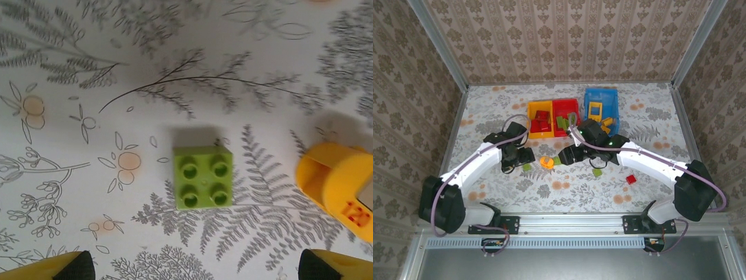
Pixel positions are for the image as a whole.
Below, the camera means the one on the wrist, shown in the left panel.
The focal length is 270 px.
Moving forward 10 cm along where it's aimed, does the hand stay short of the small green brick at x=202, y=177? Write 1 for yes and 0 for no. 0
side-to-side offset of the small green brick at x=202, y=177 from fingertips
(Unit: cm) right 0.4
